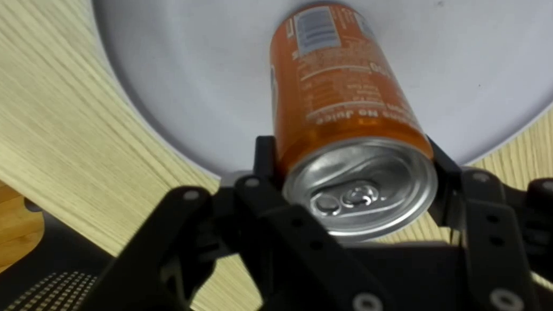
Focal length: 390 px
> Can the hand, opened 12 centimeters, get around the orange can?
yep
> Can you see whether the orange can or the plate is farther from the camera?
the plate
